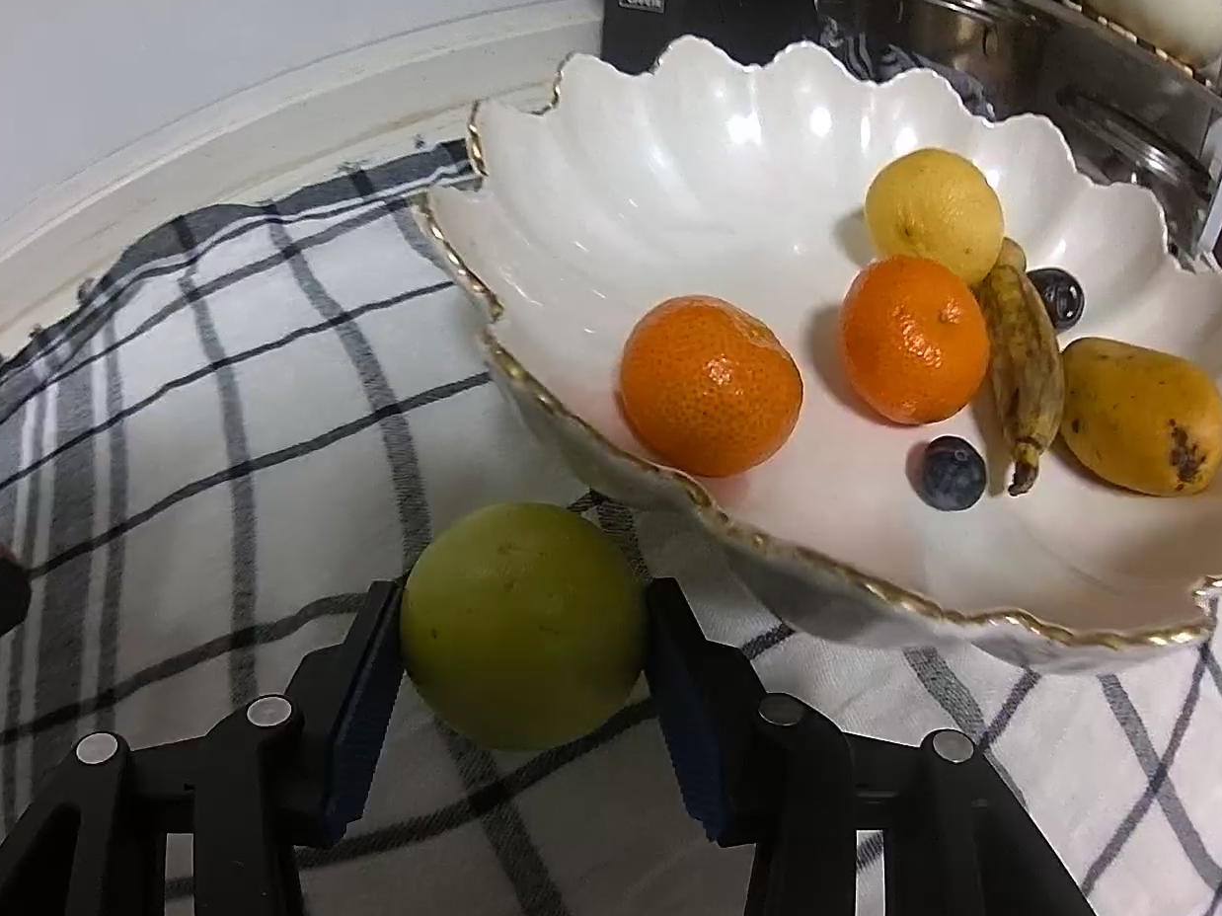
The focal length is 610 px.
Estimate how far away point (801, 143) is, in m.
0.232
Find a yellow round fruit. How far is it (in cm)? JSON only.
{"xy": [933, 202], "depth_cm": 16.0}
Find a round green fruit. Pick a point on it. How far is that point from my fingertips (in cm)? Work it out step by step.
Where the fingertips would meet: at (527, 602), depth ~ 12.9 cm
Round green fruit: at (521, 626), depth ~ 9.2 cm
Ahead = object depth - fingertip depth = 9.2 - 12.9 = -3.7 cm
Right of the fingertips ~ -0.1 cm
Down from the fingertips ~ -0.6 cm
Straight-line distance = sqrt(ahead**2 + right**2 + down**2) = sqrt((-3.7)**2 + (-0.1)**2 + (-0.6)**2) = 3.7 cm
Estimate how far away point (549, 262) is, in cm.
18.3
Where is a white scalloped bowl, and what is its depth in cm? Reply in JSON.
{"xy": [697, 176], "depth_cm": 23.3}
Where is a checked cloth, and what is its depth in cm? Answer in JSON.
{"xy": [253, 420], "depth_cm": 20.3}
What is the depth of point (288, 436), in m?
0.196
